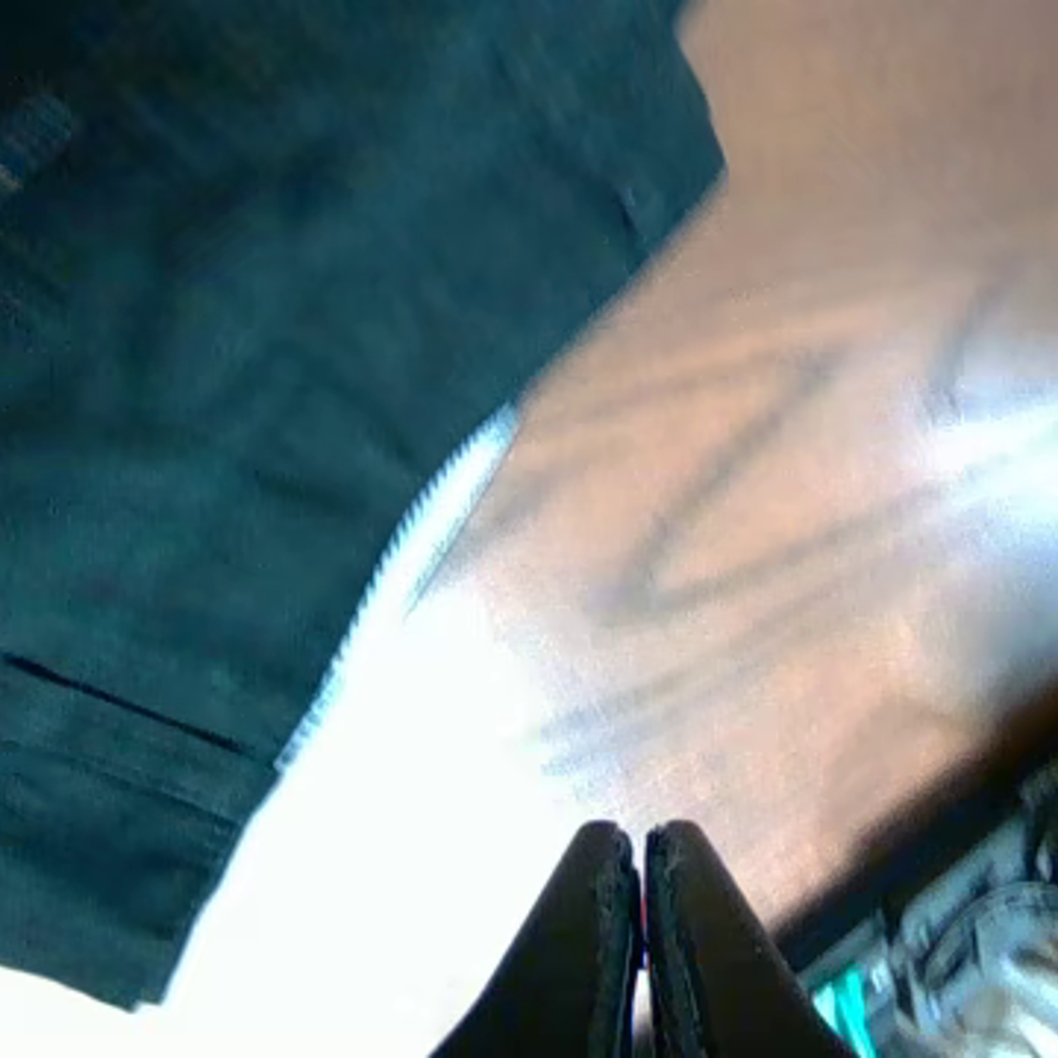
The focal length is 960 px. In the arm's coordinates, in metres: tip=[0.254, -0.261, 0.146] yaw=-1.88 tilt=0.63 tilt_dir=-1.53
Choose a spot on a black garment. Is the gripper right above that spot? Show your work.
Black garment: at (148, 260)
Going straight down, the gripper lands at: (270, 550)
Error right in the image ≈ -0.018 m
Error up in the image ≈ 0.060 m
Image right, in the arm's axes = (cos(yaw), sin(yaw)) = (cos(-1.88), sin(-1.88)) = (-0.304, -0.953)
Image up, in the arm's axes = (-sin(yaw), cos(yaw)) = (0.953, -0.304)
Move = error right * image right + error up * image up = -0.018 * (-0.304, -0.953) + 0.060 * (0.953, -0.304) = (0.063, -0.001) m
Goal = tip + move = (0.254, -0.261) + (0.063, -0.001) = (0.317, -0.262) m
Distance to move = sqrt(0.063^2 + (-0.001)^2) = 0.063 m
Lined up (within 0.02 m)? 0.063 >= 0.02, so no
